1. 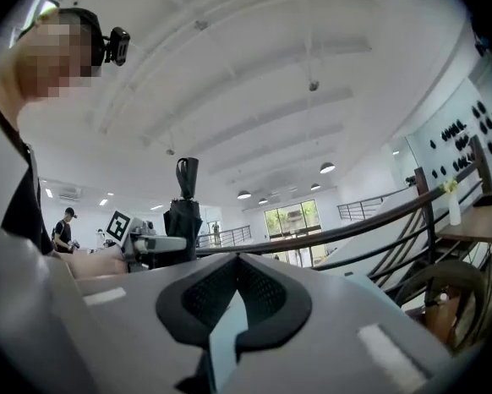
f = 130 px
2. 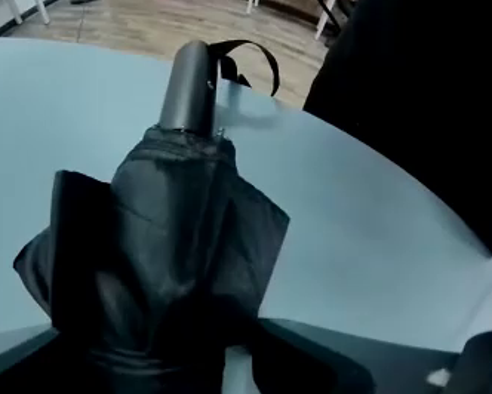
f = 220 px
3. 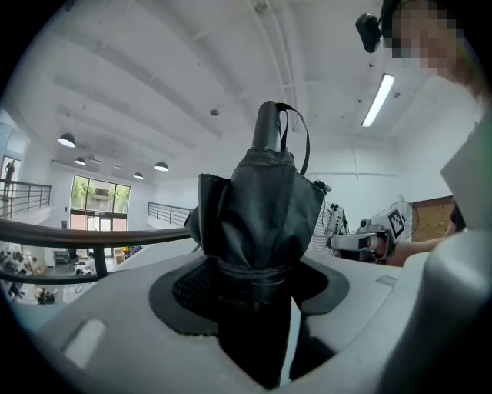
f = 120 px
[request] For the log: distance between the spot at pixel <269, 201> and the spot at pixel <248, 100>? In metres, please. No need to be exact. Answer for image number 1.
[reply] About 5.7 meters apart.
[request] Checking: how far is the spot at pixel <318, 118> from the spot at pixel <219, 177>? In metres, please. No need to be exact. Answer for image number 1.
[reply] Around 4.4 meters, point to point.
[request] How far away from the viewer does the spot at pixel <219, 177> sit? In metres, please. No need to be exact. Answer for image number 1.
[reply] 5.6 meters.
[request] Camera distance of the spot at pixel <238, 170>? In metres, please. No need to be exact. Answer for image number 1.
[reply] Depth: 5.3 meters.
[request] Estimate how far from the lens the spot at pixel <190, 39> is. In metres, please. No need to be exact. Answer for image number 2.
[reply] 1.6 meters.
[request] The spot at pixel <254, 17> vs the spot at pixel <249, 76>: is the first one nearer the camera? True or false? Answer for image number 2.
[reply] false
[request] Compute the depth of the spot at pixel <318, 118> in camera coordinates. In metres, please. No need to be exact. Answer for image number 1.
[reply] I'd say 3.2 meters.
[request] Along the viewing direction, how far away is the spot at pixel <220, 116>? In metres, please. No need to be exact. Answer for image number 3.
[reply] Roughly 3.0 meters from the viewpoint.
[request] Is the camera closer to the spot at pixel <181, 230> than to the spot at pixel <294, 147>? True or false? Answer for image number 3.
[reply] true
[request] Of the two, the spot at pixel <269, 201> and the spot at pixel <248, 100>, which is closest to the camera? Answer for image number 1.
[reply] The spot at pixel <248, 100> is the nearer one.
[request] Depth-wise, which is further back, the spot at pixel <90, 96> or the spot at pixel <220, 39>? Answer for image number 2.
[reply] The spot at pixel <220, 39>, it's more distant.
